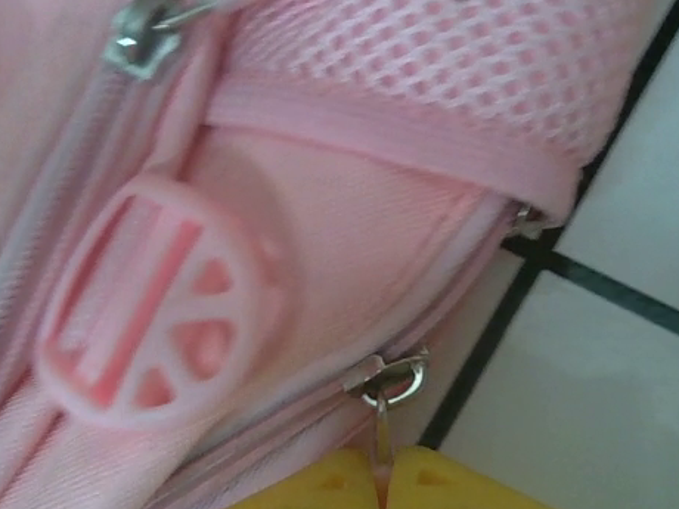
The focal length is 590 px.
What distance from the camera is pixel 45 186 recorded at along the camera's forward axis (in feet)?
0.292

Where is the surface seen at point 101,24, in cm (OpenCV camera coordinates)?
(-3.8, -3.7, 9.5)

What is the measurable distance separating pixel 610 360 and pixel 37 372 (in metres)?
0.089

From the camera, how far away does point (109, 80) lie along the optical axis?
91mm

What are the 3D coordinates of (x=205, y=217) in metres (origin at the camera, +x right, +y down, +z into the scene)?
(-0.018, -0.005, 0.081)

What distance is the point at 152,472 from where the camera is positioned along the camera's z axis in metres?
0.078

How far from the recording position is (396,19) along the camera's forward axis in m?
0.082

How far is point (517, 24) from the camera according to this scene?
0.257 ft

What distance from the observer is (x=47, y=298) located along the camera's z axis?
0.088m

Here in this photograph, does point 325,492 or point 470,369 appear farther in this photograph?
point 470,369

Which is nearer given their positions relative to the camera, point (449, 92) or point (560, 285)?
point (449, 92)

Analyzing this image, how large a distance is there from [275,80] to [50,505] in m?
0.068

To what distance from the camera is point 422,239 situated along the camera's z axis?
3.25 inches

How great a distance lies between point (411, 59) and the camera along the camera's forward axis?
0.081 meters

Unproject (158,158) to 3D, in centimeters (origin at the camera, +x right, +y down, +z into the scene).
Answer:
(-2.8, -1.5, 9.3)

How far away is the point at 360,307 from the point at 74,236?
0.045m

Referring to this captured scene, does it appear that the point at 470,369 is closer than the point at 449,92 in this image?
No

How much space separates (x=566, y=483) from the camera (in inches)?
3.63

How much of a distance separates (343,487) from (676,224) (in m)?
0.072
